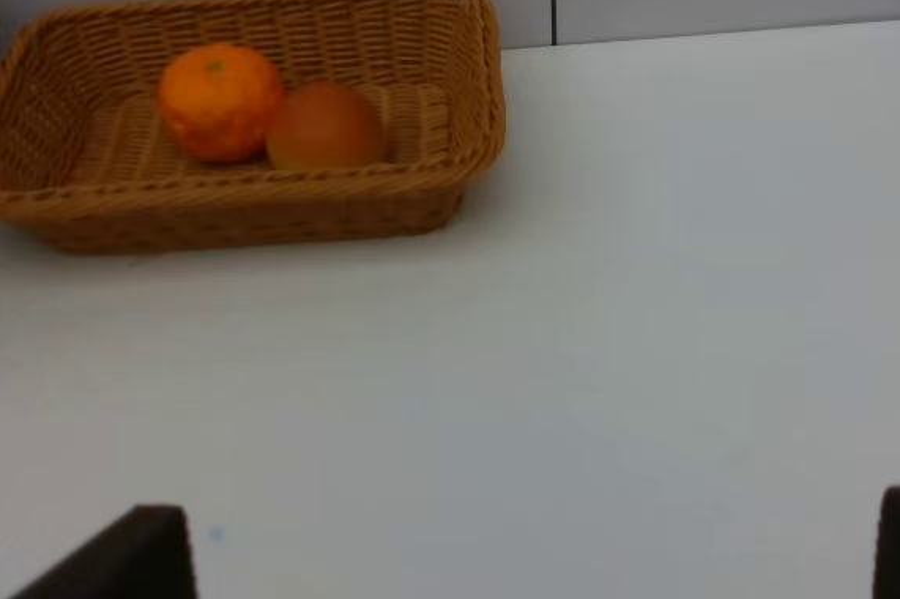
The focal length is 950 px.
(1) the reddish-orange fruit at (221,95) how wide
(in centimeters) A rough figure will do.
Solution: 7 centimeters
